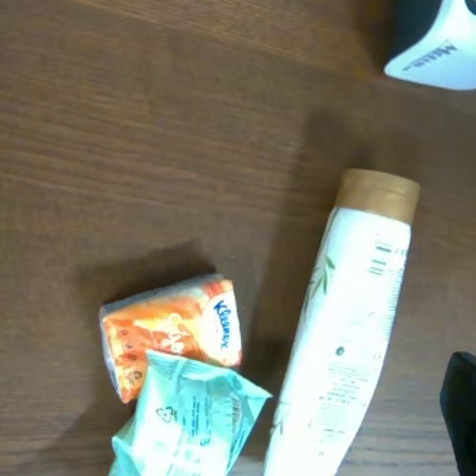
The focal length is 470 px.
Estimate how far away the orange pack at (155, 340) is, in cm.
26.0
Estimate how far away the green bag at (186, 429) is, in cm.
26.4
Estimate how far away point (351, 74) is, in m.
0.322
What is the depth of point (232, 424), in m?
0.260
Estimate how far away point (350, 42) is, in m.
0.320
